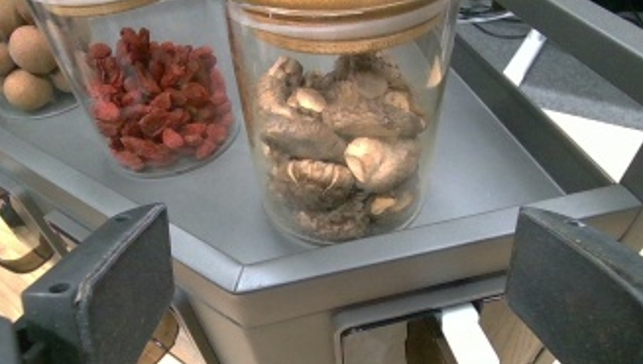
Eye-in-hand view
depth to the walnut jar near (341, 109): 114 mm.
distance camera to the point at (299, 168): 130 mm.
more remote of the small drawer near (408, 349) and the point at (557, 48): The point at (557, 48).
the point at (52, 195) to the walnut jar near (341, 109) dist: 128 mm.
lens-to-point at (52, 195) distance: 167 mm.
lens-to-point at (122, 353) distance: 71 mm.
